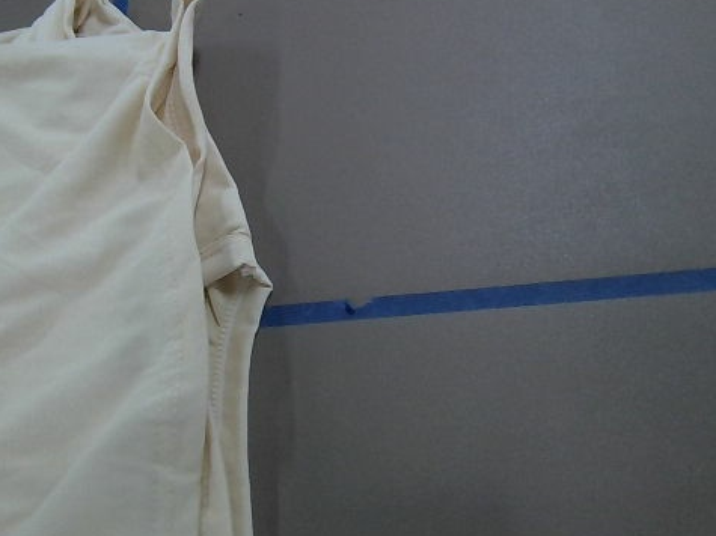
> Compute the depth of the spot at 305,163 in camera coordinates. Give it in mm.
About 342 mm.
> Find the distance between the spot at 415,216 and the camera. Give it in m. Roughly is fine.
I'd estimate 0.32 m.
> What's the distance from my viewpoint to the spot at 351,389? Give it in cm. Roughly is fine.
Maybe 29 cm.
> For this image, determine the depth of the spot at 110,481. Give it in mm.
I'd say 260 mm.
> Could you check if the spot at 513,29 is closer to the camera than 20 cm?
Nope
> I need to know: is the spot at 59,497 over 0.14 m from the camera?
Yep
